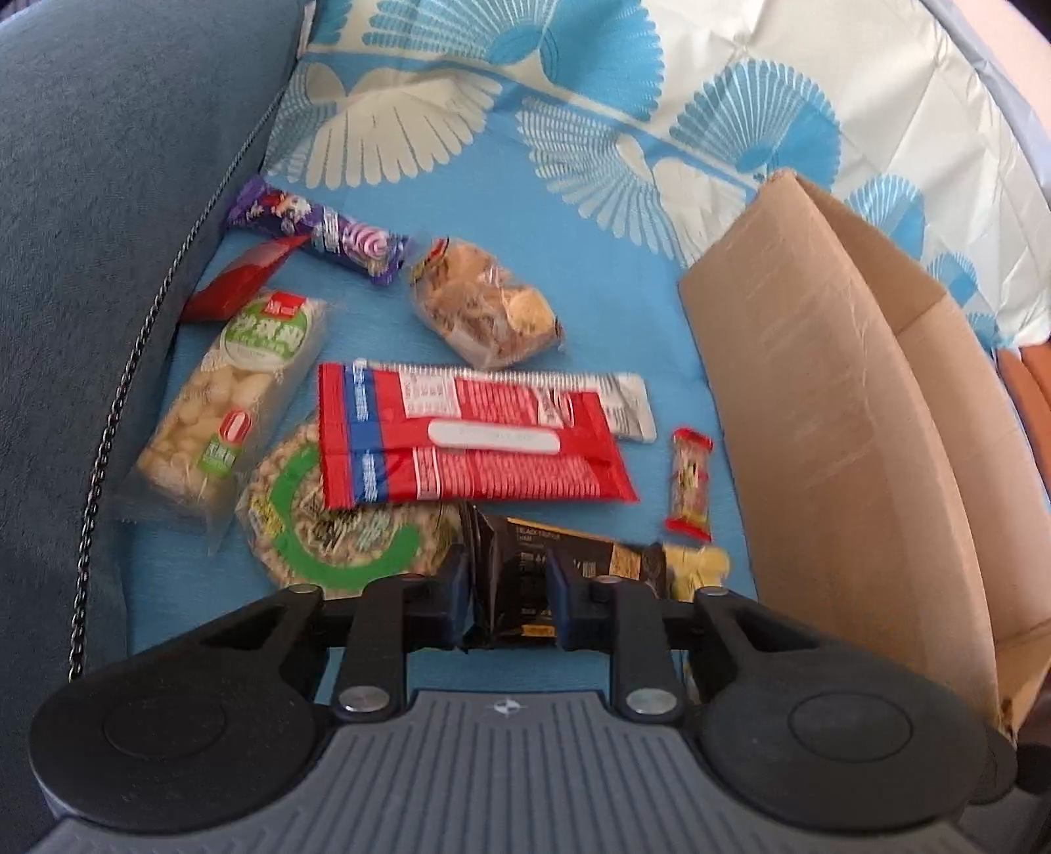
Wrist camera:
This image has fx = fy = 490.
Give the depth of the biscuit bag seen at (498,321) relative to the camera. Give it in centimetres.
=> 20.9 cm
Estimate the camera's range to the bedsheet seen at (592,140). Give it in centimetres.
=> 38.2 cm
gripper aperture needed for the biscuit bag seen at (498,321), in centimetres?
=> 4.3 cm
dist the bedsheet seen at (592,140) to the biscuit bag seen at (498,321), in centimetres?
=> 29.1 cm
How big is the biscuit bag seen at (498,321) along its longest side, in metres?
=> 0.067 m
